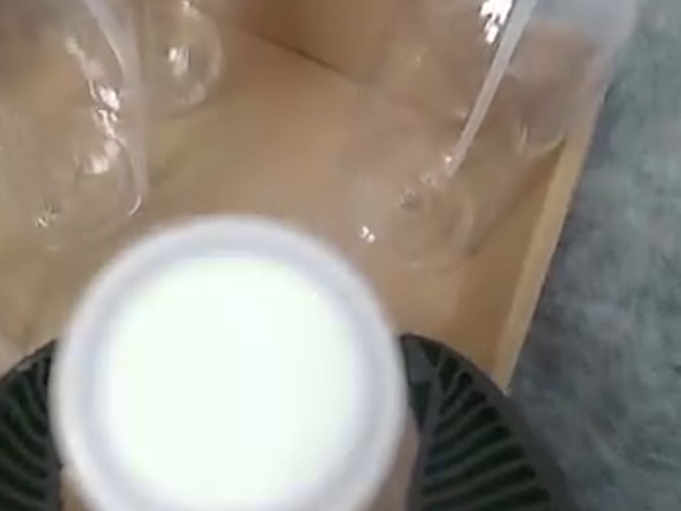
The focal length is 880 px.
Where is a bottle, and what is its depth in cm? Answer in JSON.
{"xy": [236, 435], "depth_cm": 10.3}
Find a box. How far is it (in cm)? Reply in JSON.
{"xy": [305, 12], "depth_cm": 28.5}
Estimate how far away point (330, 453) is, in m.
0.103
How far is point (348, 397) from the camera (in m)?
0.106
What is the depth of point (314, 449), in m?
0.103
